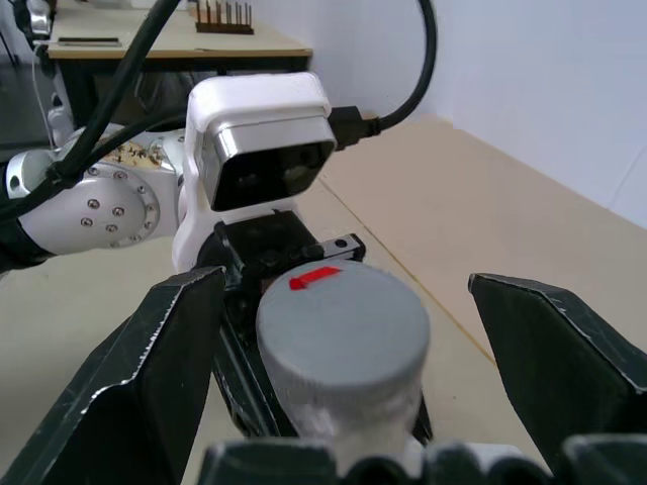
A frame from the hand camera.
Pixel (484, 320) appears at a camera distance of 9.6cm.
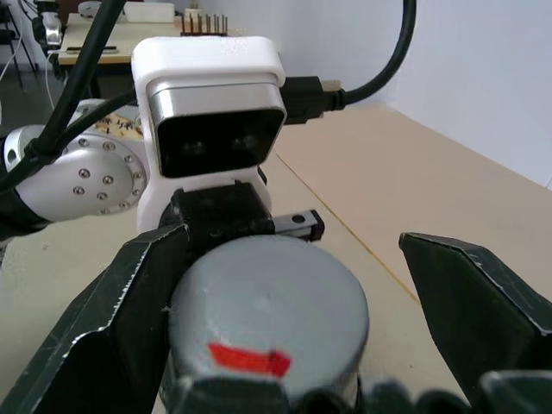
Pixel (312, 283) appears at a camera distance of 8.5cm.
